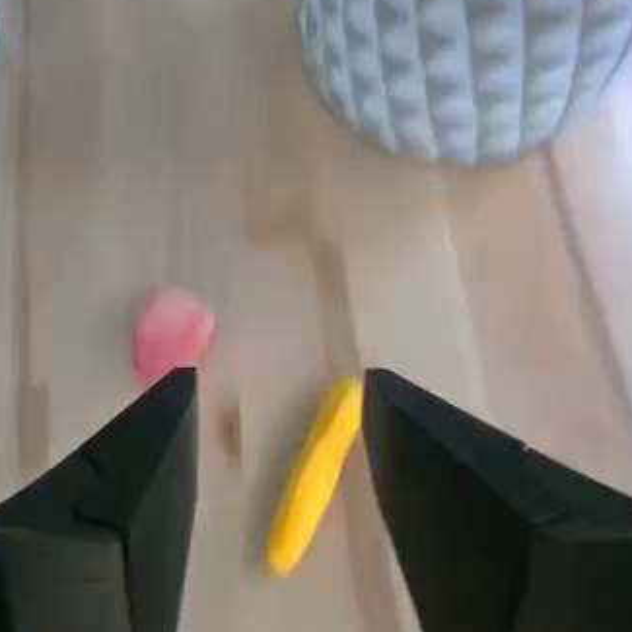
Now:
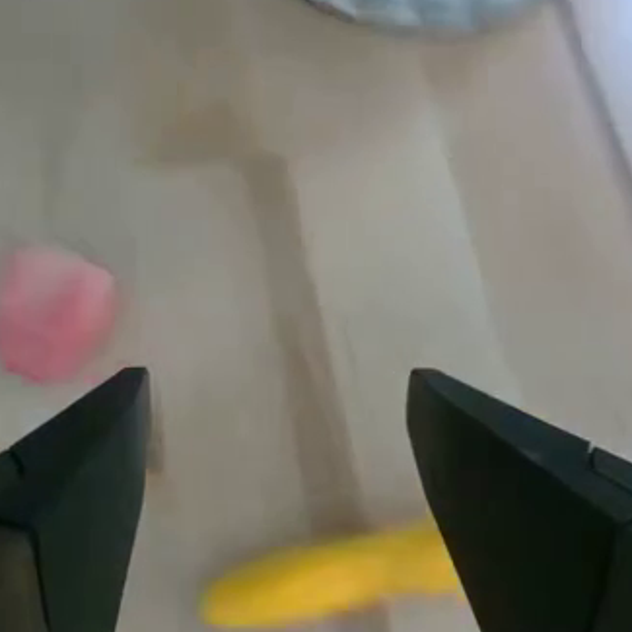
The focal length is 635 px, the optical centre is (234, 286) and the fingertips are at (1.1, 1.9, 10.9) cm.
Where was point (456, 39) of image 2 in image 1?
[466, 173]
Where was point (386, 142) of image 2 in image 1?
[412, 242]
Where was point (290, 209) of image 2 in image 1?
[341, 279]
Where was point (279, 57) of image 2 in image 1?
[338, 175]
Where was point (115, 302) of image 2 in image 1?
[214, 332]
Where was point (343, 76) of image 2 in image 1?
[383, 193]
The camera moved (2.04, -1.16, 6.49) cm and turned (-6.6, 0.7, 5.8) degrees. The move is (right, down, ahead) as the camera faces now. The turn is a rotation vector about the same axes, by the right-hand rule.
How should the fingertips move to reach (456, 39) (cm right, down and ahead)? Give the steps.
Same point in image 1: (466, 173)
Lens distortion: small
Without the rotation = (466, 173) rotated by (6.6, -0.7, -5.8) degrees = (447, 73)
Shift in y = 73 − 39 = 34 px
Pixels from centre = 73 − 286 = -213 px
Depth = (focal length × move down − pixels from centre × move ahead) ÷ shift = (635 × (-1.16) − (-213) × 6.49) ÷ 34 = (-736.6 − (-1382.37)) ÷ 34 = 645.77 ÷ 34 = 19.0 cm
Right of the camera = (x − centre x) × depth ÷ focal length = (456 − 234) × 19.0 ÷ 635 = 6.6 cm
Down from the camera = (y − centre y) × depth ÷ focal length = (39 − 286) × 19.0 ÷ 635 = -7.4 cm
From the fingertips = (right, down, depth) − fingertips = (6.6, -7.4, 19.0) − (1.1, 1.9, 10.9) = (5.5, -9.3, 8.1) cm
Between the fingers? no
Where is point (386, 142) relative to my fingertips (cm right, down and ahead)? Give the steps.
Same point in image 1: (412, 242)
Lens distortion: small, but the point shifts too little to triangulate reliably
Depth ≈ 17.2 cm
Right of the camera = (x − centre x) × depth ÷ focal length = (386 − 234) × 17.2 ÷ 635 = 4.1 cm
Down from the camera = (y − centre y) × depth ÷ focal length = (142 − 286) × 17.2 ÷ 635 = -3.9 cm
From the fingertips = (right, down, depth) − fingertips = (4.1, -3.9, 17.2) − (1.1, 1.9, 10.9) = (3.0, -5.8, 6.3) cm
Between the fingers? no
